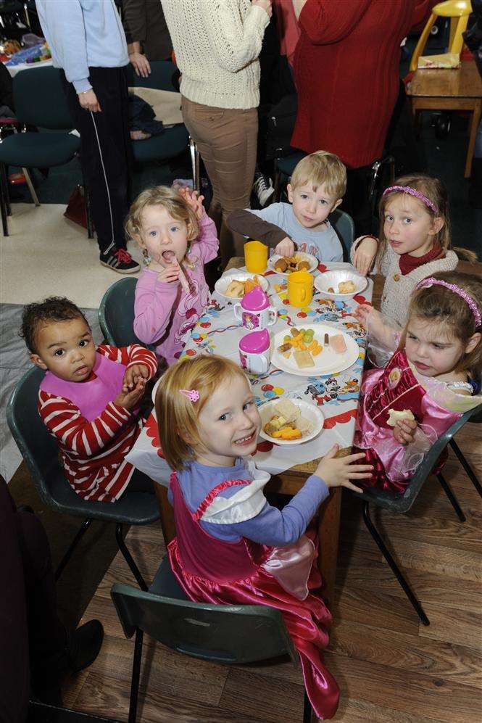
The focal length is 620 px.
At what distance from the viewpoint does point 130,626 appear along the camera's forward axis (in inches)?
49.8

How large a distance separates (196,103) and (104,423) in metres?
1.87

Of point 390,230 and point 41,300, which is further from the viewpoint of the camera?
point 41,300

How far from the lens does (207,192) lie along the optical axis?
12.7ft

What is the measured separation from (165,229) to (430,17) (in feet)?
11.5

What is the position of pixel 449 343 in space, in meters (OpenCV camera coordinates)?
(0.53, -0.05, 1.56)

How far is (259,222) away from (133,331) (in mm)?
625

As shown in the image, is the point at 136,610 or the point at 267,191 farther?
the point at 267,191

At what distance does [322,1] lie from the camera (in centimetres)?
254

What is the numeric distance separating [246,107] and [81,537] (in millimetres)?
2030

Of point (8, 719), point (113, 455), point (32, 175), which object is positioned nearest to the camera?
point (8, 719)

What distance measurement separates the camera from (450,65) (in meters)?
4.19

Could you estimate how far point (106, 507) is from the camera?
170 cm

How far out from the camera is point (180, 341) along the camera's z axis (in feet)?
7.06

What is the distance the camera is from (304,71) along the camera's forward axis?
2.86 meters

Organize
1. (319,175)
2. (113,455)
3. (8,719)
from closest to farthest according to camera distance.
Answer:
1. (8,719)
2. (113,455)
3. (319,175)

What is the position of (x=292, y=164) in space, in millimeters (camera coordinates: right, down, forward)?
(276, -1054, 3303)

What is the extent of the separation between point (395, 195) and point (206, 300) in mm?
743

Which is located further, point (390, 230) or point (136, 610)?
point (390, 230)

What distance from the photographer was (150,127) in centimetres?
390

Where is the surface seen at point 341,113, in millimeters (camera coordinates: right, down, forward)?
(462, -1146, 2846)

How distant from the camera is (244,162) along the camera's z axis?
307cm

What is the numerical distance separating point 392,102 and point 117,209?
1.65 metres
